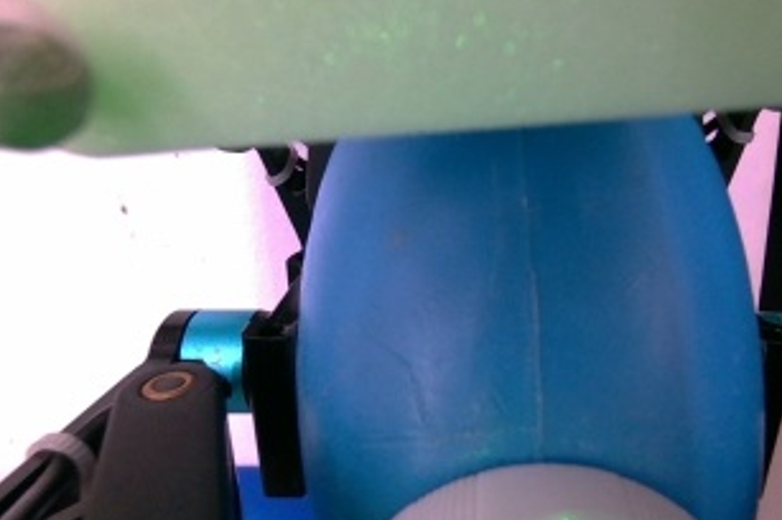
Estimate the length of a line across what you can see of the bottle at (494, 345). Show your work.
Actual size ≈ 5.7 cm
Edge pixels: (299, 345), (757, 345)
Apparent size = 757 − 299 = 458 px
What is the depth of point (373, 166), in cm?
7.0
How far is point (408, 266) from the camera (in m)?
0.065
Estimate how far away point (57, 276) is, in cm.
27.1
